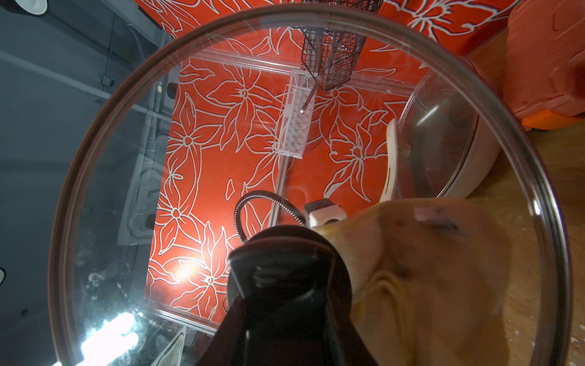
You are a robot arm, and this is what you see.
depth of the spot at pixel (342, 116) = 0.790 meters.
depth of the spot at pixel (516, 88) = 0.285 meters.
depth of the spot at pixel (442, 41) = 0.502 meters.
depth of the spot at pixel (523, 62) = 0.281 meters.
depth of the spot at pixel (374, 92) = 0.775 meters.
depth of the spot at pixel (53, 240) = 0.128 meters.
